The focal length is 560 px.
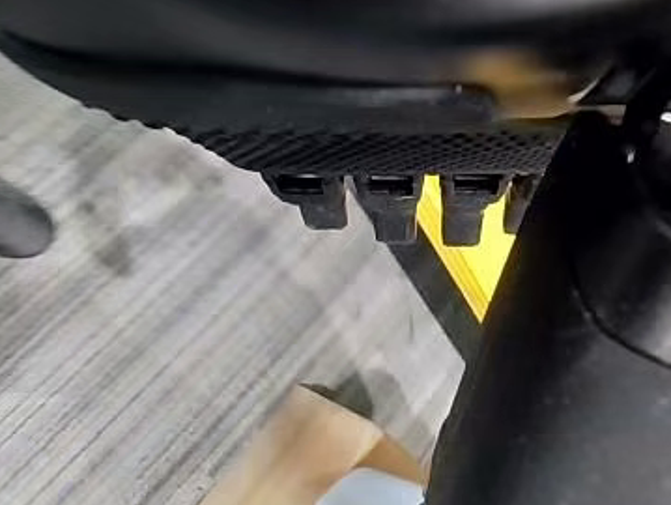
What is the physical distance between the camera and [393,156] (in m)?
0.102

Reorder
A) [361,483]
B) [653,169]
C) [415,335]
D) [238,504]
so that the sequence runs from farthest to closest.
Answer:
[415,335]
[238,504]
[361,483]
[653,169]

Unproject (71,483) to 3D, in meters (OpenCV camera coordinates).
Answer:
(-0.265, 0.239, 0.637)

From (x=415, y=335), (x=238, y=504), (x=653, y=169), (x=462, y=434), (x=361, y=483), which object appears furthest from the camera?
(x=415, y=335)

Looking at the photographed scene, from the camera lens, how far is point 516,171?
0.108 meters

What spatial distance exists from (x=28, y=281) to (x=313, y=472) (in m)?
0.338

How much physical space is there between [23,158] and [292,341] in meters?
0.334

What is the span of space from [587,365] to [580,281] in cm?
1.0

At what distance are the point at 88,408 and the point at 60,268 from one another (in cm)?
14.8

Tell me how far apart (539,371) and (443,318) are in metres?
0.818

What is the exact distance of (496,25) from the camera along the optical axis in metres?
0.049

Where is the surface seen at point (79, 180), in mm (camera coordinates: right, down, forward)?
(-241, -68, 613)

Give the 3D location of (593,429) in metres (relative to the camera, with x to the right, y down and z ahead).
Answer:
(0.032, 0.022, 0.066)

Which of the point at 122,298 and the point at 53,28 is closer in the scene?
the point at 53,28

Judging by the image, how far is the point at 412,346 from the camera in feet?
2.758

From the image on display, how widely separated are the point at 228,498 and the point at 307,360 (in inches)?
7.17

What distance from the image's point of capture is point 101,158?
0.619m

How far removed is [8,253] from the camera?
1.957ft

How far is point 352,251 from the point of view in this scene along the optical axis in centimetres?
76.1

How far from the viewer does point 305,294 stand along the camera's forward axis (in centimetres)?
73.5

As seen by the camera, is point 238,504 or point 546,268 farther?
point 238,504

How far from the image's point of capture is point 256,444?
0.725 metres

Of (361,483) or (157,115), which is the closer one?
(157,115)
